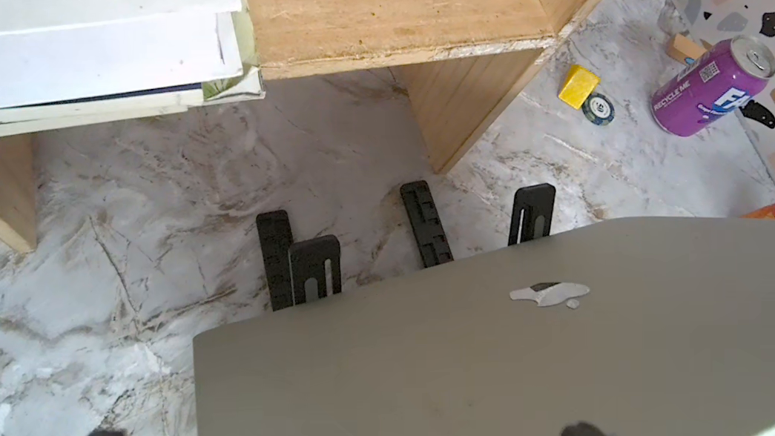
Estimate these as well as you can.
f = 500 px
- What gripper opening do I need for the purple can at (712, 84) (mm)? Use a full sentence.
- From the image, the width of the purple can at (712, 84) is estimated at 63 millimeters.
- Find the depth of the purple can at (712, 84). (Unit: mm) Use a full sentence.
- The z-distance from the camera to the purple can at (712, 84) is 532 millimeters.
